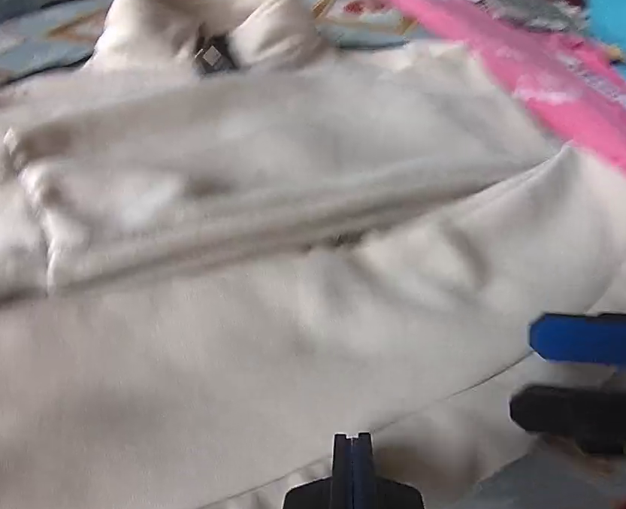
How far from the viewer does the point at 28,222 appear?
171mm

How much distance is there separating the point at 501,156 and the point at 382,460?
0.767ft

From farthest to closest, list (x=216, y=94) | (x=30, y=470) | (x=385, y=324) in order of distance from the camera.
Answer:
(x=216, y=94), (x=385, y=324), (x=30, y=470)

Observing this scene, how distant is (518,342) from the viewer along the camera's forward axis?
0.626 feet

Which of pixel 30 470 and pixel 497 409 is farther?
pixel 497 409

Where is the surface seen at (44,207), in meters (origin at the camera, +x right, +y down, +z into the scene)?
(-0.118, -0.025, 0.180)

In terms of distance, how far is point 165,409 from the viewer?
14.4cm

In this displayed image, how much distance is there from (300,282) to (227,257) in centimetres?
3.2

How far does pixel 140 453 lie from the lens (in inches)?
5.20

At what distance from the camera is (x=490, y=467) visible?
14.6 cm

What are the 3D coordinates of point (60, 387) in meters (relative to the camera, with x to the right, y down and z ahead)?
(-0.089, 0.042, 0.140)

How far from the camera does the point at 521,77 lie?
492 mm

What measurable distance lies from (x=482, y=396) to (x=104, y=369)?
14.1 cm

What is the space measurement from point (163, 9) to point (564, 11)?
1137 mm

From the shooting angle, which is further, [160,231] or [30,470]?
[160,231]

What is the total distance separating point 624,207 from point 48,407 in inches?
14.50

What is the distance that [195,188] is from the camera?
0.207 metres

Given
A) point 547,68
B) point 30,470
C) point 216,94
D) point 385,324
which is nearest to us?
point 30,470

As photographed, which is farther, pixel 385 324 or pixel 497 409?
pixel 385 324

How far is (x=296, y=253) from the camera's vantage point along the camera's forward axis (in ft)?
0.666

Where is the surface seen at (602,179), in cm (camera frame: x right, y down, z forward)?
(21.8, -6.7, 30.4)

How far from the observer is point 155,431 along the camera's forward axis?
0.138 metres

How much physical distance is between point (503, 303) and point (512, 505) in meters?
0.098
